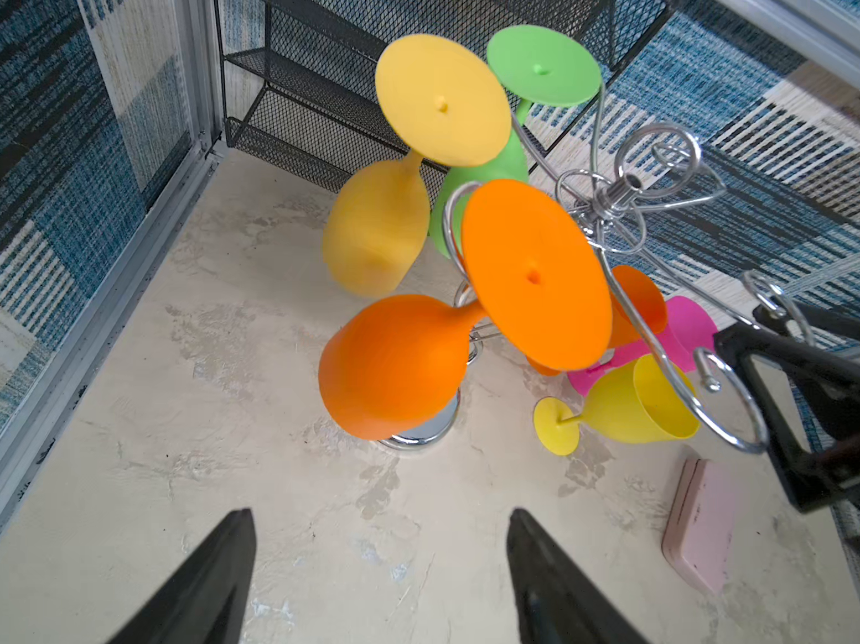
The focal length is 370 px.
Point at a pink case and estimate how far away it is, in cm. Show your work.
Position in the image: (695, 546)
Endpoints: (690, 583), (708, 461)
Size in pixels = √((708 - 690)² + (583 - 461)²) = 123 px
Actual size ≈ 16.3 cm
Depth = focal length · actual size / size in pixels = 370 · 16.3 / 123 = 49.0 cm
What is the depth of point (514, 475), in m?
0.480
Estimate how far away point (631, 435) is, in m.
0.400
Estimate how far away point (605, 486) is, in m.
0.514
